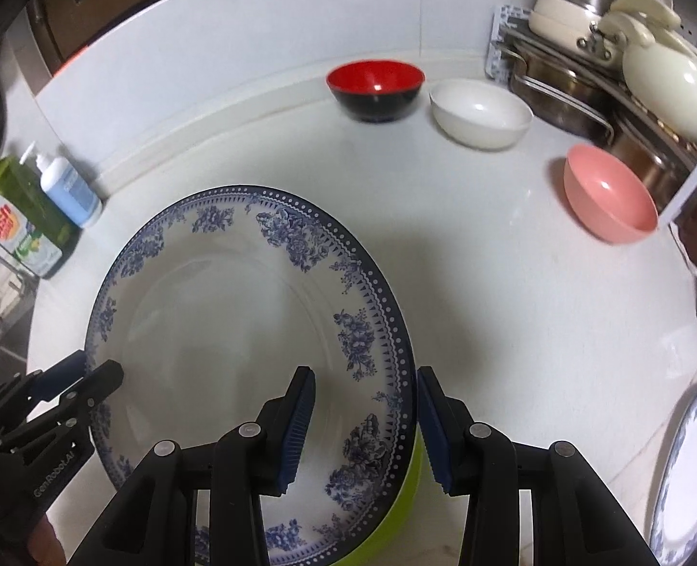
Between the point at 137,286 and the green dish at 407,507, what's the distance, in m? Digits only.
0.217
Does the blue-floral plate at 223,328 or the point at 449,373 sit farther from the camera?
point at 449,373
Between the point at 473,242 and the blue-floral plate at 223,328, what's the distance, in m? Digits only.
0.197
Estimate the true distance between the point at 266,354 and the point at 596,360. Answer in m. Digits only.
0.238
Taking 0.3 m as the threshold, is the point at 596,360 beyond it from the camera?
no
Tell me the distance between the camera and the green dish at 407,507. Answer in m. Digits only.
0.142
